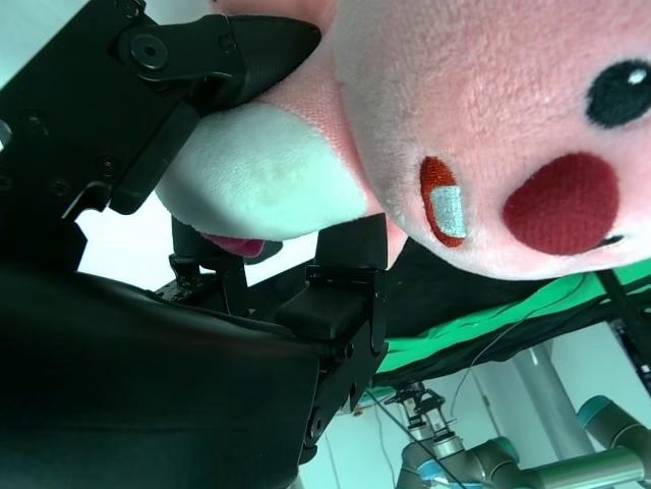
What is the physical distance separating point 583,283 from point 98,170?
802mm

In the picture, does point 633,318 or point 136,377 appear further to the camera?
point 633,318

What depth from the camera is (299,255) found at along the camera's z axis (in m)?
0.50

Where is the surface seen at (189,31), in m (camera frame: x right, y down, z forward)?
(-0.027, -0.041, 0.076)

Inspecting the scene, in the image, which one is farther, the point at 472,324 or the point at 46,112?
the point at 472,324

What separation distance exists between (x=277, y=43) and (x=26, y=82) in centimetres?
4.6

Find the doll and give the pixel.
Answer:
[488, 122]

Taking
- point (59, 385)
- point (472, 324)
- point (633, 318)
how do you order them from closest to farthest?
point (59, 385) → point (633, 318) → point (472, 324)

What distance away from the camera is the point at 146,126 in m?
0.07

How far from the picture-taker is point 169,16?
0.20 m

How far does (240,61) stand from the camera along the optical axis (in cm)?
7.9

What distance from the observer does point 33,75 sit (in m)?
0.06

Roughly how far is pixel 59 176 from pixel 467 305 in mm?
843

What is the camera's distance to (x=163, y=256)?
0.40 metres

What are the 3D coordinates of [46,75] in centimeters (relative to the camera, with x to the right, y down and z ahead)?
(-4.6, -2.8, 6.5)

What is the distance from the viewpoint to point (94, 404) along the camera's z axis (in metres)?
0.06

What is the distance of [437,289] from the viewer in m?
0.85

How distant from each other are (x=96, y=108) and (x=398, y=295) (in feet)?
2.75
